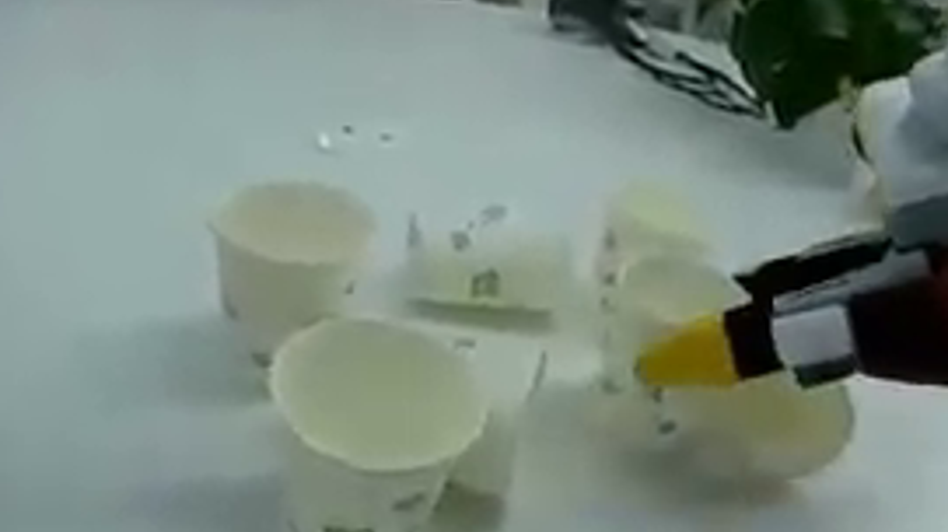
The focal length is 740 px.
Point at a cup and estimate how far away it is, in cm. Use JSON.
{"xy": [383, 400], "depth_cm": 25.4}
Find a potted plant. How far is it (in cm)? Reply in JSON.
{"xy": [823, 29], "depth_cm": 70.0}
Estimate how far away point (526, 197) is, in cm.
58.6
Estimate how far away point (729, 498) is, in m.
0.35
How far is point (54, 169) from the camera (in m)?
0.48
